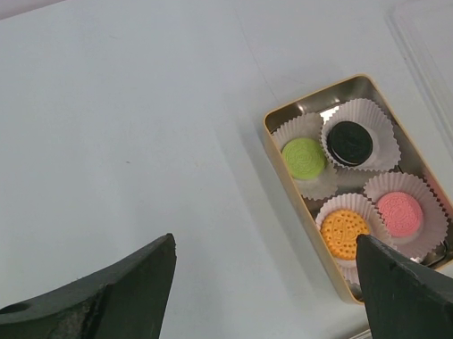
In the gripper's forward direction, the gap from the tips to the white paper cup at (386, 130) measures 18.5 centimetres.
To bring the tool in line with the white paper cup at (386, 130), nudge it right.
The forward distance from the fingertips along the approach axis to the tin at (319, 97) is 21.6 centimetres.
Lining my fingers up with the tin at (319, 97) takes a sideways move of 5.3 centimetres right.
